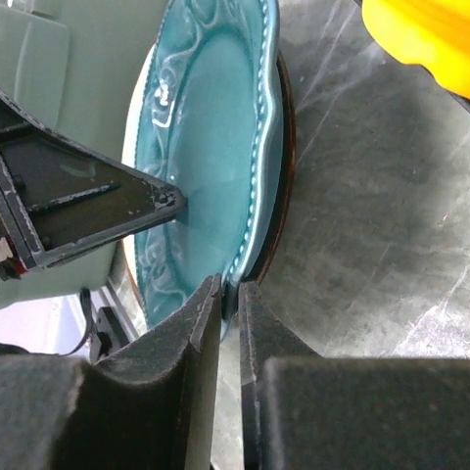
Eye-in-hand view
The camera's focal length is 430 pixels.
* **the teal plate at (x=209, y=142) depth along approach from the fingertips:** 85 mm
* **the teal plate left or right of hand:** Left
